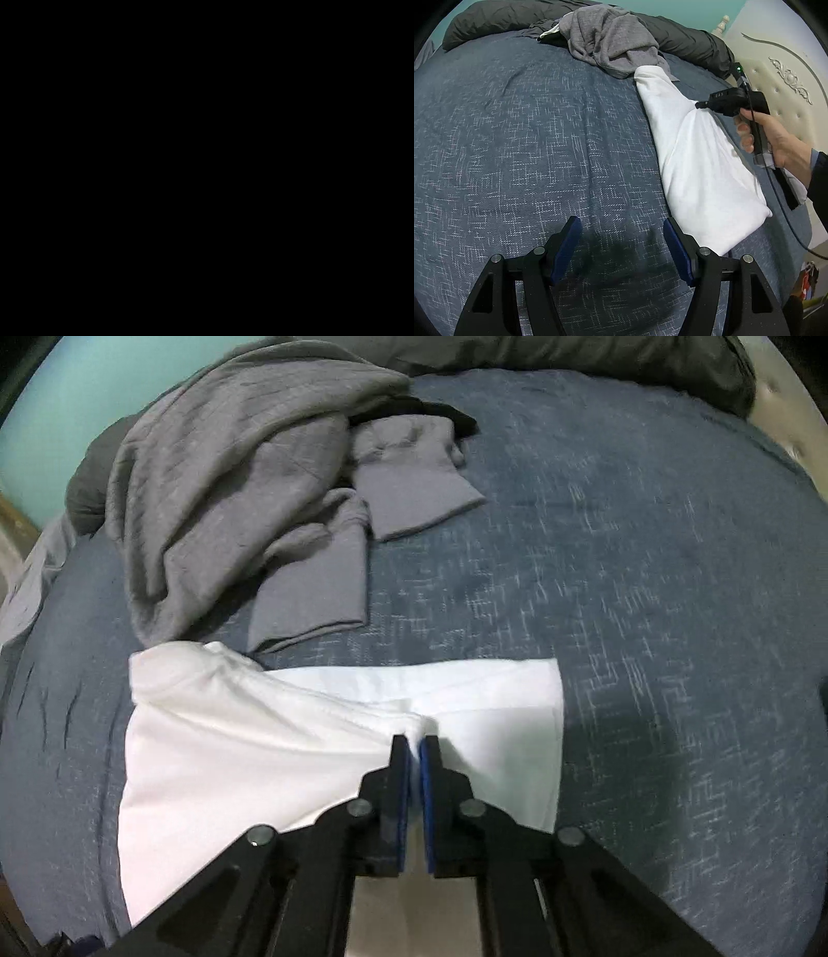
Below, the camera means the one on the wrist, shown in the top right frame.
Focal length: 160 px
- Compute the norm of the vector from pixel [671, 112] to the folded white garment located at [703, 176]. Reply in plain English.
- The vector from pixel [671, 112] to the folded white garment located at [703, 176] has a length of 10.0 centimeters.
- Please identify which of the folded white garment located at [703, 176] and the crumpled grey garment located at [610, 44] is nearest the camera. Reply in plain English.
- Weighing the folded white garment located at [703, 176] against the crumpled grey garment located at [610, 44] for camera distance, the nearer is the folded white garment.
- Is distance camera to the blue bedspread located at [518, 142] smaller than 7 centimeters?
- No
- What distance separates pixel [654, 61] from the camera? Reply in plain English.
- From the lens, pixel [654, 61] is about 30.9 centimeters away.
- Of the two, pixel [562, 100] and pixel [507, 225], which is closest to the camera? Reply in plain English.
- Checking pixel [562, 100] against pixel [507, 225], the one with less depth is pixel [507, 225].
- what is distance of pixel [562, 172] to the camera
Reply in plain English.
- As far as I can tell, pixel [562, 172] is 13.5 centimeters from the camera.
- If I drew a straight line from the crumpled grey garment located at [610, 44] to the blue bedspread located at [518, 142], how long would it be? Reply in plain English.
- The vector from the crumpled grey garment located at [610, 44] to the blue bedspread located at [518, 142] has a length of 27.8 centimeters.
